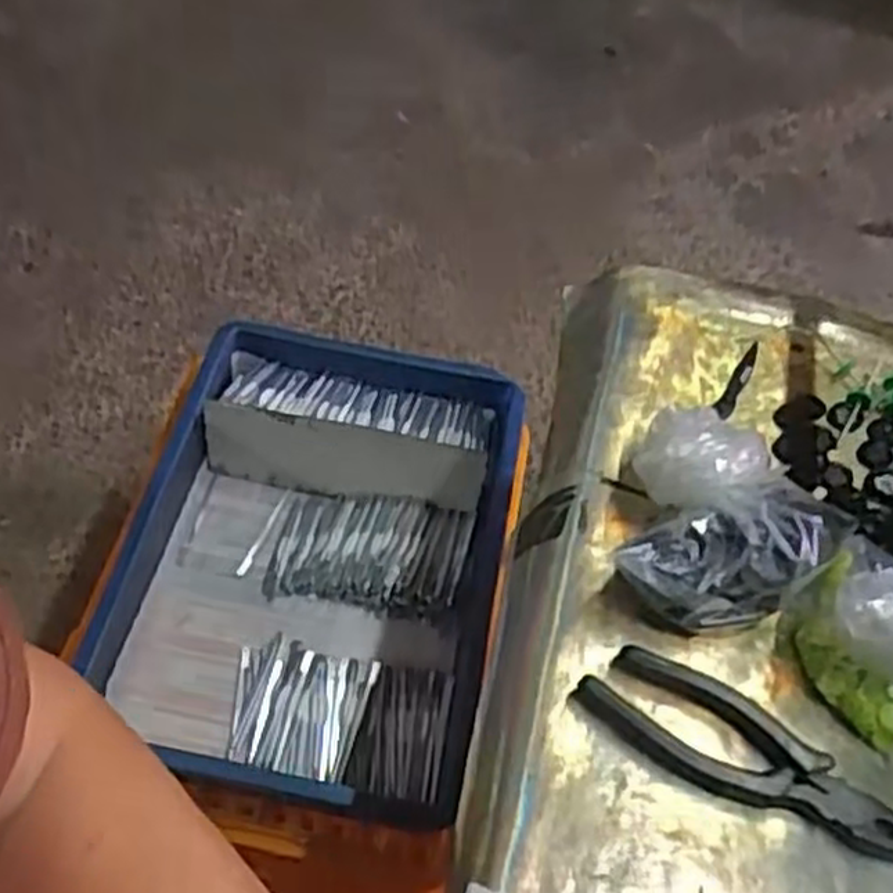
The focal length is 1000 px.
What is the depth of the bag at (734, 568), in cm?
52.1
